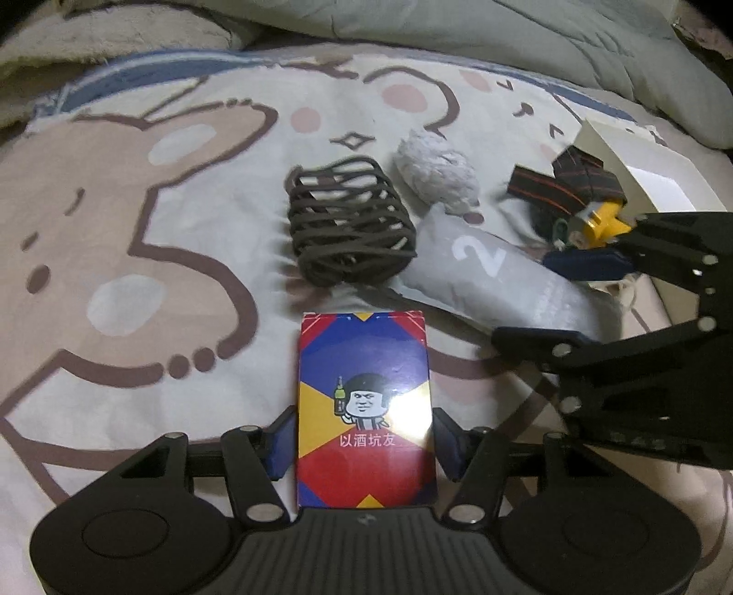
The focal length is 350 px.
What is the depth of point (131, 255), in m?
0.187
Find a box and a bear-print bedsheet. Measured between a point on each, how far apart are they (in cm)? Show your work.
Box: pixel (365, 414), depth ≈ 14.4 cm
Bear-print bedsheet: pixel (154, 290), depth ≈ 17.9 cm
Gap in the image plane ≈ 14.3 cm
Depth gap = 17.9 - 14.4 = 3.5 cm
Distance = sqrt(gap in the image plane^2 + depth gap^2) = sqrt(14.3^2 + 3.5^2) = 14.7 cm
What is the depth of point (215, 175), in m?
0.224
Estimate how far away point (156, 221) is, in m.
0.202
